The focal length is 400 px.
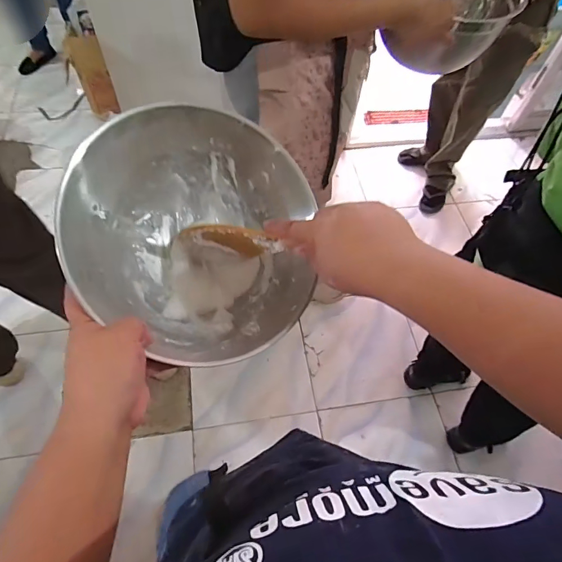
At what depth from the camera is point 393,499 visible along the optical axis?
207mm

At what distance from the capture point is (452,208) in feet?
5.614

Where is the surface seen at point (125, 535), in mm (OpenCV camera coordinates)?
(-421, 691, 1094)

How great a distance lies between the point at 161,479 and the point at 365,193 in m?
1.366

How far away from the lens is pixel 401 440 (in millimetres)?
1236

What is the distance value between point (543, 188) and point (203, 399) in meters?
1.066

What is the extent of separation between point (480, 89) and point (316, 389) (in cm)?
114.3

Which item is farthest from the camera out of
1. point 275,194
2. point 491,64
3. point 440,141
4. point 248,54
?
point 440,141

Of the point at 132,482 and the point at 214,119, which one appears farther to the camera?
the point at 132,482

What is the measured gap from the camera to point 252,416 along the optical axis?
1.276 metres

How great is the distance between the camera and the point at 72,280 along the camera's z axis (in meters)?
0.322

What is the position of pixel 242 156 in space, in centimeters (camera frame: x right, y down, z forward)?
(-4.1, -13.5, 43.5)

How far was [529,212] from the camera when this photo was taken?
0.659 metres

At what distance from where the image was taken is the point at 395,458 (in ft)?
3.990

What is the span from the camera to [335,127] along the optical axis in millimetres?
840

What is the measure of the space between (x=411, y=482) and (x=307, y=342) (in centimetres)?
118.7

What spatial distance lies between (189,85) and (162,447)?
3.791ft

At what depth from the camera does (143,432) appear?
1.273 meters

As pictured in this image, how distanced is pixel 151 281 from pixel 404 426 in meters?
1.072

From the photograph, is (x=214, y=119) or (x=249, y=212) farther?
(x=249, y=212)

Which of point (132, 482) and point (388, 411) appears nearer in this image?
point (132, 482)

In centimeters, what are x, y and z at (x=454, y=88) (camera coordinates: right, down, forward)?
(64.0, -70.8, 148.5)

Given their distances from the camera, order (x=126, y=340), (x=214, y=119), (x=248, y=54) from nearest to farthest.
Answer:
(x=126, y=340)
(x=214, y=119)
(x=248, y=54)
